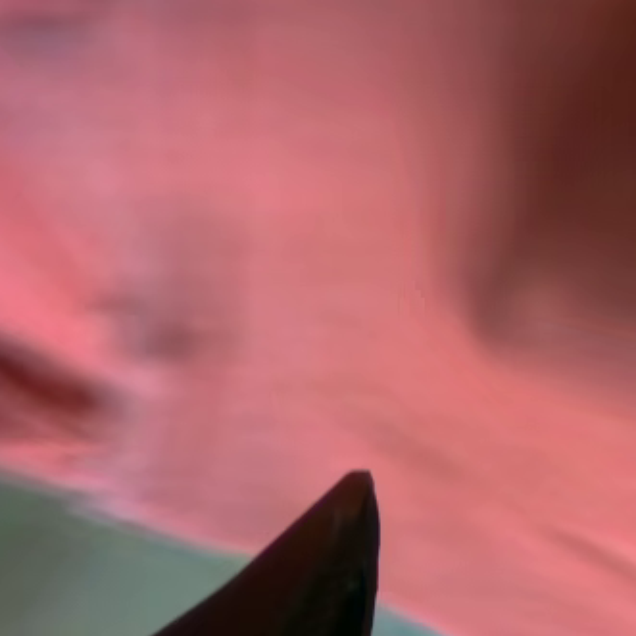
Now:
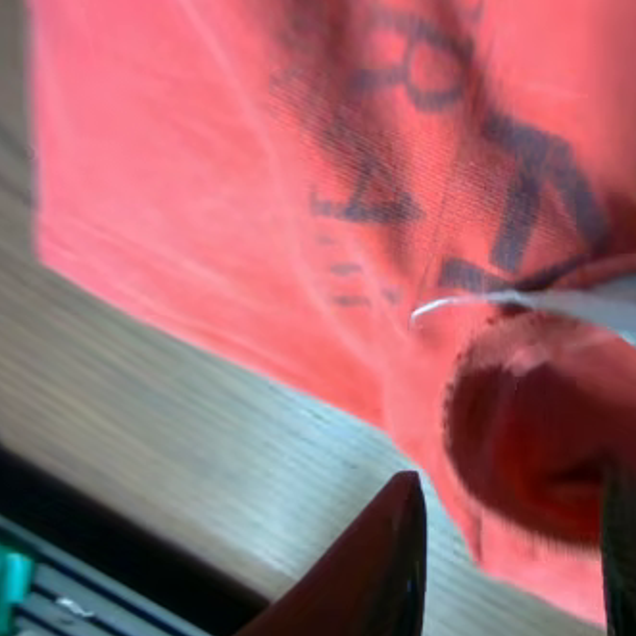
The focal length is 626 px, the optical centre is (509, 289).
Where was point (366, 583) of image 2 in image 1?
on the gripper
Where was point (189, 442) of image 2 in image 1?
out of view
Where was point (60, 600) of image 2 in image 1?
out of view
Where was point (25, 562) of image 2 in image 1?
out of view
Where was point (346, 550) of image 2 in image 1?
on the gripper
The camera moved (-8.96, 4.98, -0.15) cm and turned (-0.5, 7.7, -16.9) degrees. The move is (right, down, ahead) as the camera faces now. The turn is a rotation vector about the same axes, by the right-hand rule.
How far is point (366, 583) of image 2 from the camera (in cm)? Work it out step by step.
Match in image 1: it moves with the camera, so can't triangulate
Estimated depth ≈ 6.2 cm
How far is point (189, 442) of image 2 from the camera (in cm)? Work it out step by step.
Match in image 1: out of view, so can't triangulate
Estimated depth ≈ 23.1 cm
